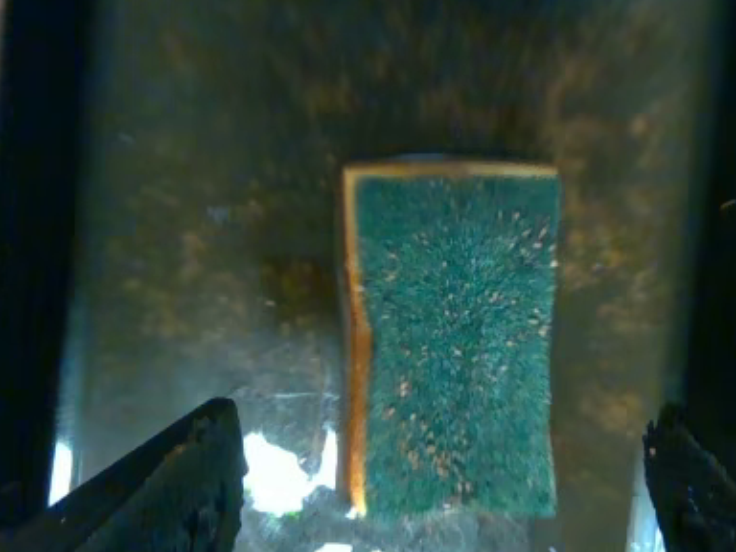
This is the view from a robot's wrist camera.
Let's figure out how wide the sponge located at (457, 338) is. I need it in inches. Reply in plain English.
Close to 2.0 inches.
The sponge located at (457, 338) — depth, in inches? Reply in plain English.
The depth is 6.0 inches.
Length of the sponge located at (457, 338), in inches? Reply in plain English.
Around 3.4 inches long.
